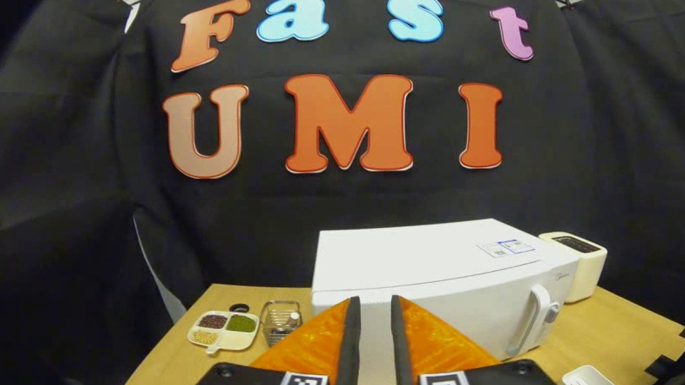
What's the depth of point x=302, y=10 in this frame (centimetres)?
~68 centimetres

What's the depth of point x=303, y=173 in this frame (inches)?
~30 inches

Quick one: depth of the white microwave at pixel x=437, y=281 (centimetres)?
~31 centimetres

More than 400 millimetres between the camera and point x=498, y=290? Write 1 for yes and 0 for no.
0

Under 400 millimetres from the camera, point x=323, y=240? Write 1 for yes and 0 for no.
0

